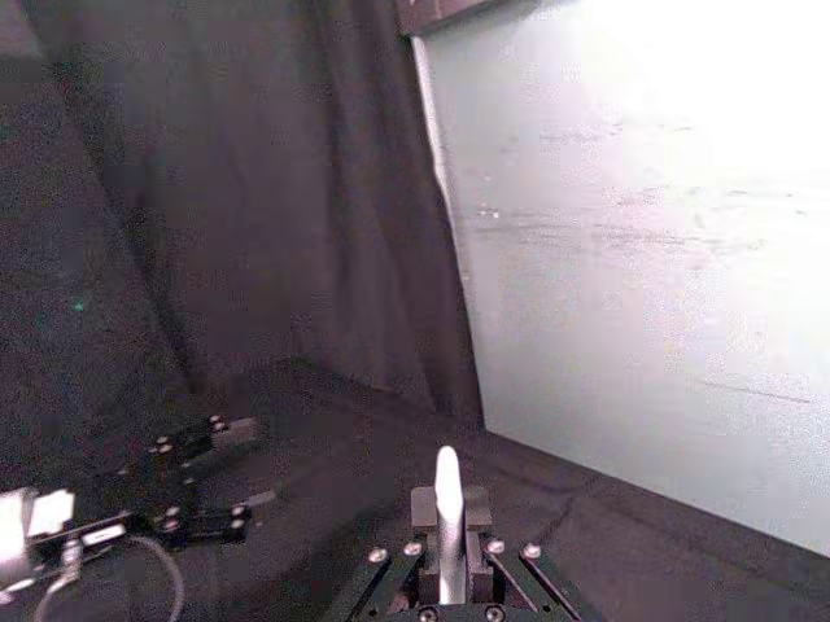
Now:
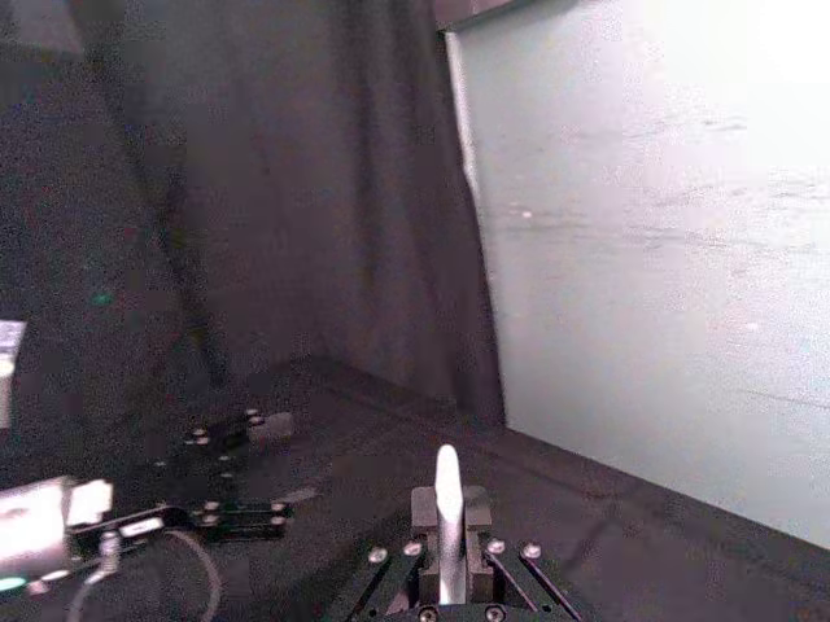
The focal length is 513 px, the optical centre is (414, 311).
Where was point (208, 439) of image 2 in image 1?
[170, 447]
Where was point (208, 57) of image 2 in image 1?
[173, 63]
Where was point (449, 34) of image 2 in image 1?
[415, 39]
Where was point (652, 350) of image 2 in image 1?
[619, 346]
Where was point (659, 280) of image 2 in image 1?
[623, 278]
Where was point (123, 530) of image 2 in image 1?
[85, 539]
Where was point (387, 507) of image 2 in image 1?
[351, 507]
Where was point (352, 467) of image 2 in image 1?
[319, 468]
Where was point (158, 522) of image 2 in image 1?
[120, 530]
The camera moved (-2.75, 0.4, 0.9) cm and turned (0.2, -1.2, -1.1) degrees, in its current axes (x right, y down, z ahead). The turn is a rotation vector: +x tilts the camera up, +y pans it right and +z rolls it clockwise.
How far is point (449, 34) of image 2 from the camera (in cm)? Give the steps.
In image 1: (415, 39)
Lens distortion: small
With the camera's turn undone = (415, 39) rotated by (-0.2, 1.2, 1.1) degrees = (431, 41)
Disparity in x = 431 - 449 = -18 px
Pixels from centre = 431 - 414 = 17 px
Depth = (focal length * move right - pixels from centre * move ahead) / disparity = (513 * (-2.75) - 17 * 0.9) / (-18) = (-1410.75 - 15.3) / (-18) = -1426.05 / (-18) = 79.2 cm
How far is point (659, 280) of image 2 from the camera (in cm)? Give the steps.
In image 1: (623, 278)
Lens distortion: small
With the camera's turn undone = (623, 278) rotated by (-0.2, 1.2, 1.1) degrees = (636, 284)
Disparity in x = 636 - 659 = -23 px
Pixels from centre = 636 - 414 = 222 px
Depth = (focal length * move right - pixels from centre * move ahead) / disparity = (513 * (-2.75) - 222 * 0.9) / (-23) = (-1410.75 - 199.8) / (-23) = -1610.55 / (-23) = 70.0 cm
